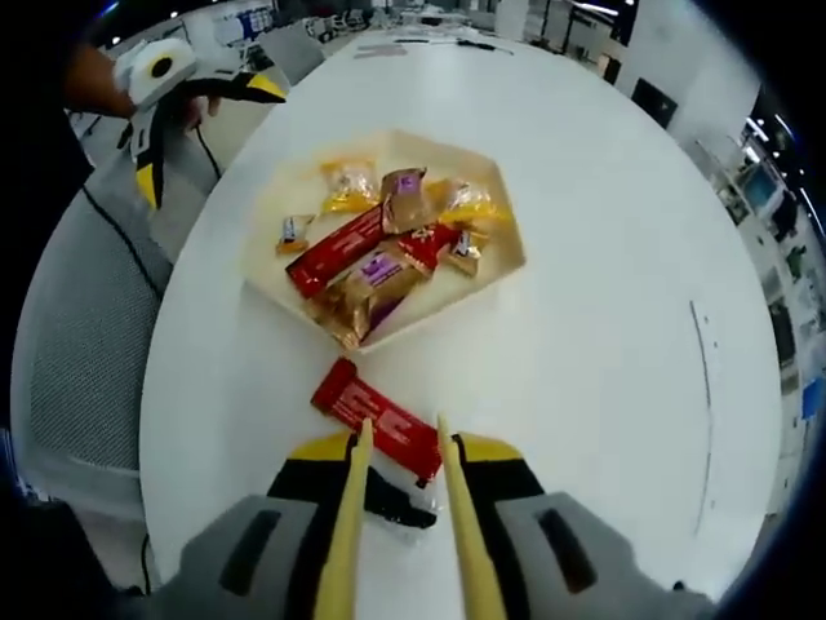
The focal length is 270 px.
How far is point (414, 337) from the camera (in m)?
0.175
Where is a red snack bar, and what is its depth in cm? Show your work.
Pixel: (359, 235)
Opposite edges: (295, 285), (381, 218)
Span in pixels = √((381 - 295)² + (285 - 218)²) = 109 px
True span ≈ 7.7 cm
Depth = focal length × true span / span in pixels = 270 × 7.7 / 109 = 19.1 cm
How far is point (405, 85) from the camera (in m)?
0.350
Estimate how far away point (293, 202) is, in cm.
21.2
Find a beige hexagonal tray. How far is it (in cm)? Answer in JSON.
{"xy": [297, 190], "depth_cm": 21.5}
